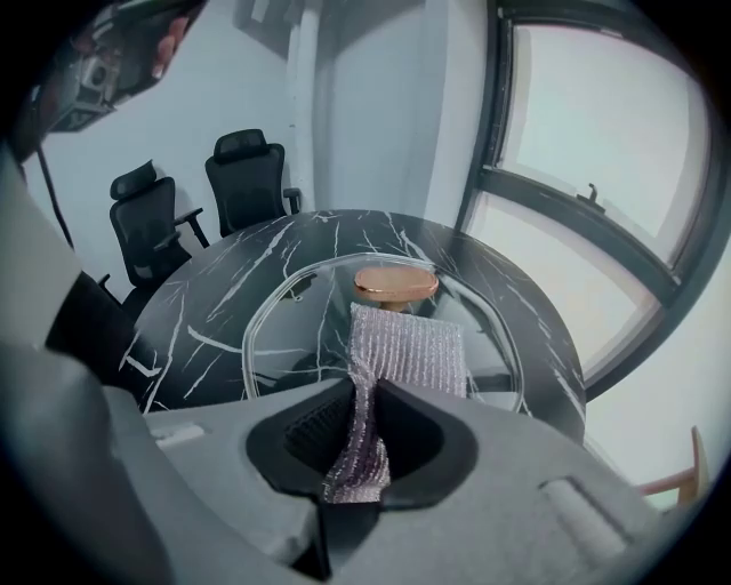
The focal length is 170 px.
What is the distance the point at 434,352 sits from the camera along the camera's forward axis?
4.51 inches

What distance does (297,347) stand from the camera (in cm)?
16.5

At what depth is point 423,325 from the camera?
0.12 meters

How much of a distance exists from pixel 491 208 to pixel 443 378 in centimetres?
81.9

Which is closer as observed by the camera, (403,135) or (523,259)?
(403,135)

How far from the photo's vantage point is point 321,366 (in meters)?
0.15

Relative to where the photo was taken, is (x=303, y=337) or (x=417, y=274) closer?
(x=417, y=274)

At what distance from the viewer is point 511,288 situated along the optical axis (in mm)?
267

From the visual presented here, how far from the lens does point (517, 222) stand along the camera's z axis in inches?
21.43

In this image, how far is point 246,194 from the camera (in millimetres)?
882

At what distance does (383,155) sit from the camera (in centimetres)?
58.5

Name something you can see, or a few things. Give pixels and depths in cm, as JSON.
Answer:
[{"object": "cloth", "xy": [406, 349], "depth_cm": 11.6}, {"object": "knob", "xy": [393, 282], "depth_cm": 13.9}]

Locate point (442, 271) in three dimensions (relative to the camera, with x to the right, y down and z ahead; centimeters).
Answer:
(13.4, -3.9, 29.2)

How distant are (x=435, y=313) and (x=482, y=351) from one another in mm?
73

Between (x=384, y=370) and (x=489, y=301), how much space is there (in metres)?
0.22

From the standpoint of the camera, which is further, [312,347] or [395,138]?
[395,138]

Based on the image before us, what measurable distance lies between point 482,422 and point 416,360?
0.213 feet

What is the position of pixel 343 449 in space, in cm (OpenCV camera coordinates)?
(-1.5, 10.0, 8.6)
